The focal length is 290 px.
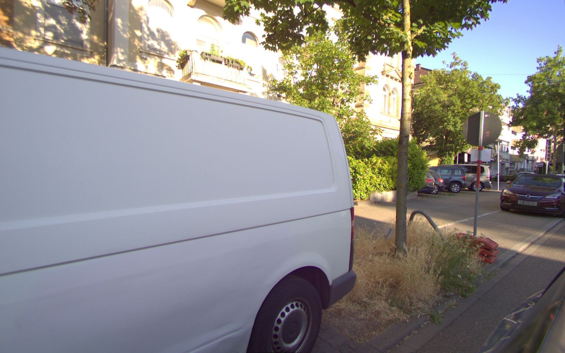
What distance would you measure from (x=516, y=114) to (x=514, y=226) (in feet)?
37.0

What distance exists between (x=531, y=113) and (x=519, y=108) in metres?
1.83

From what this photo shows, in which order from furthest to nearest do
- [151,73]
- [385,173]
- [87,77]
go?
[385,173], [151,73], [87,77]

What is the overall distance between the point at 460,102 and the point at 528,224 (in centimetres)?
1671

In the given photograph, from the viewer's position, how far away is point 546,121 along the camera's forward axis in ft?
46.5

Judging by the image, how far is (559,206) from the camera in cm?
971

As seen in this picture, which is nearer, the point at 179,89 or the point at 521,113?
the point at 179,89

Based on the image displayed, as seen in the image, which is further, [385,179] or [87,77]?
[385,179]

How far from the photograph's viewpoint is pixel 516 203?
10.4 meters

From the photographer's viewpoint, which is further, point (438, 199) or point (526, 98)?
point (526, 98)

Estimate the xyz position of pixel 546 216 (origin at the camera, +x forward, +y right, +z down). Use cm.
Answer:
(970, 889, 139)

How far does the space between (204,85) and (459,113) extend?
88.5ft

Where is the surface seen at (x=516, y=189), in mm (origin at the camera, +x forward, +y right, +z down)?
(10470, 8534, 579)

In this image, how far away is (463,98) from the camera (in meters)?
27.2

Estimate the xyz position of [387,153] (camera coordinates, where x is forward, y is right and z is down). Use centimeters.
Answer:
(1410, 525, -92)

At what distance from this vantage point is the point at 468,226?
7.66 m

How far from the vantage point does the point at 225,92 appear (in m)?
1.83

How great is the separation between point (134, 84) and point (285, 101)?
3.54 feet

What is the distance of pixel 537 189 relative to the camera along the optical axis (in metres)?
10.1

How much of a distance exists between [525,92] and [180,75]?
65.8ft

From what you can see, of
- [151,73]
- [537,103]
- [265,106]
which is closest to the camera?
[151,73]

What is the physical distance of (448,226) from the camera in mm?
7420

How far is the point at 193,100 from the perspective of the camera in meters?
1.67
